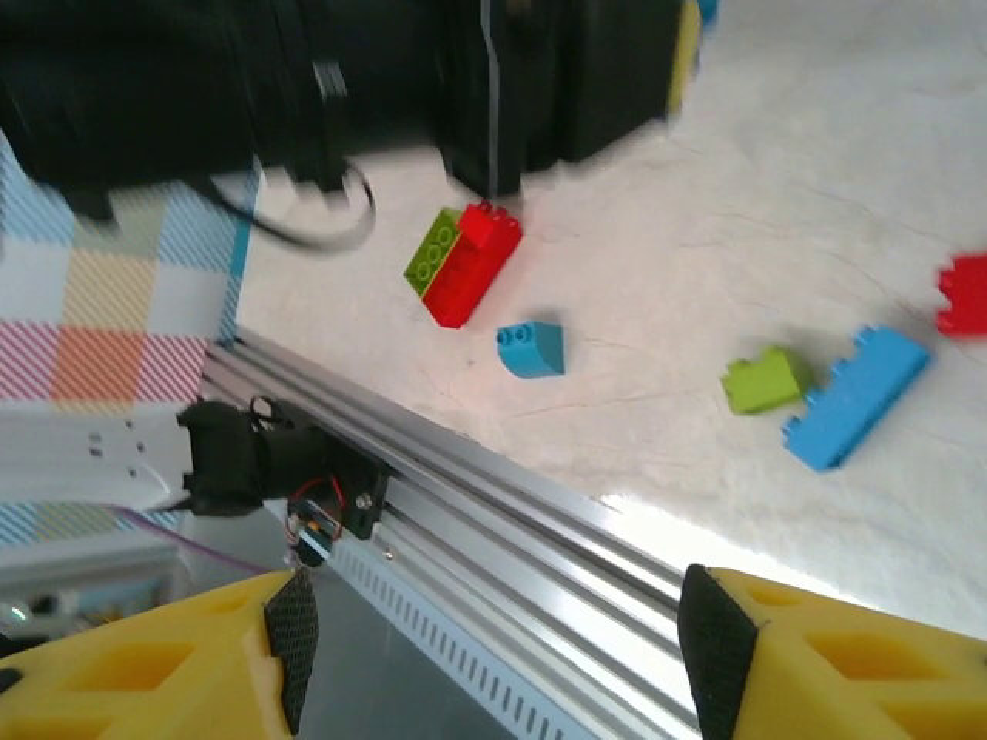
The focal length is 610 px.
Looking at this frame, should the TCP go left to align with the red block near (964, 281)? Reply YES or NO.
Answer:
NO
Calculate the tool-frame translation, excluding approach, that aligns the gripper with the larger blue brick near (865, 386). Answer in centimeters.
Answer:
The sideways and vertical offset from the gripper's axis to the larger blue brick near (865, 386) is 15.1 cm to the right and 3.9 cm down.
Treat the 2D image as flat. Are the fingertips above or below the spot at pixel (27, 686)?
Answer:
In the 2D image, the fingertips are above the spot at pixel (27, 686).
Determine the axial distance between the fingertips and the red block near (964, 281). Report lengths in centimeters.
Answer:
Depth-wise, along the approach, the red block near (964, 281) lies in front of the fingers by 14.7 cm.
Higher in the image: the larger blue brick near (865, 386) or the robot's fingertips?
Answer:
The larger blue brick near (865, 386) is higher in the image.
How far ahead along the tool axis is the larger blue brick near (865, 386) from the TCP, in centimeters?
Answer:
Along where the gripper points, the separation between its tips and the larger blue brick near (865, 386) is 14.8 cm.
